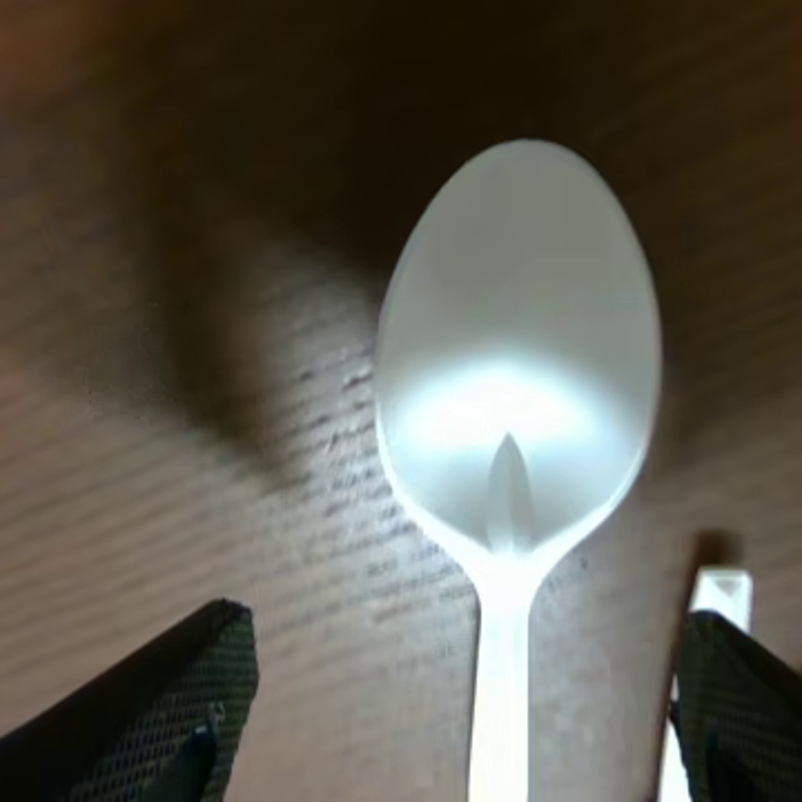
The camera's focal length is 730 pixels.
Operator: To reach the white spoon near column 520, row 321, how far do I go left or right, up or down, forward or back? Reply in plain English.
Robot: Looks like 0.008 m to the right, 0.041 m up and 0.018 m forward.
